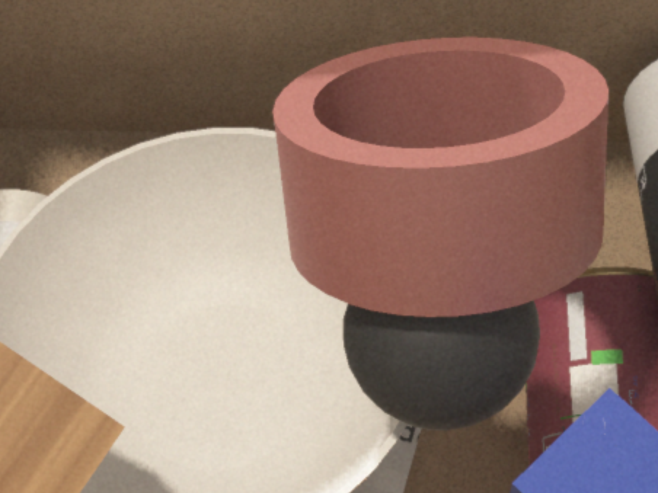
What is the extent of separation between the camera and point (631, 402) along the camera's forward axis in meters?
0.443

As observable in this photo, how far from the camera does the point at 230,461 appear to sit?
459 millimetres

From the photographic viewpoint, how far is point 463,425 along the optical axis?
0.370 metres

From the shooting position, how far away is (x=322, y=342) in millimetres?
481

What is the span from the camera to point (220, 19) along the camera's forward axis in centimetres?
47.7

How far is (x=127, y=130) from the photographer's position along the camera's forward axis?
56.1cm

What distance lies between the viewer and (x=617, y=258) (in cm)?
54.0

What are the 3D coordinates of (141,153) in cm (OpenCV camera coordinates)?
(-7.8, -3.9, 48.8)

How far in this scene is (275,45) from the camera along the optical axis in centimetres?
49.4

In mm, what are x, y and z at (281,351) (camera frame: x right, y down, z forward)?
(-19, 43, 483)

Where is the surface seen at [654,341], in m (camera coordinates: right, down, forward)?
(0.124, 0.036, 0.455)

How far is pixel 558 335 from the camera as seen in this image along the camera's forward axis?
46.5cm
